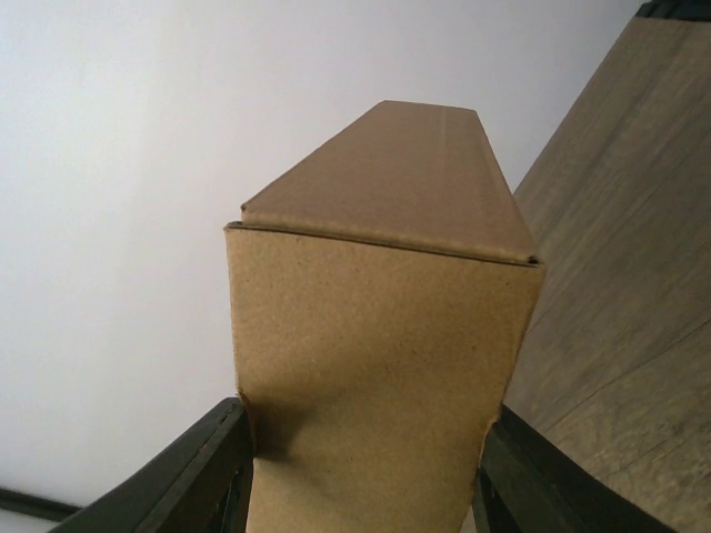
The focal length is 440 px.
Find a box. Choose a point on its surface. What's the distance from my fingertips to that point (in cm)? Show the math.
Where the fingertips would meet: at (360, 422), depth ≈ 9.5 cm
Box: at (386, 271), depth ≈ 6.8 cm
Ahead = object depth - fingertip depth = 6.8 - 9.5 = -2.7 cm
Right of the fingertips ≈ 0.4 cm
Down from the fingertips ≈ -3.4 cm
Distance = √(ahead² + right² + down²) = √((-2.7)² + 0.4² + (-3.4)²) = 4.4 cm
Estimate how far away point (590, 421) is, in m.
0.262
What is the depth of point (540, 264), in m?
0.066
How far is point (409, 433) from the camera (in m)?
0.082
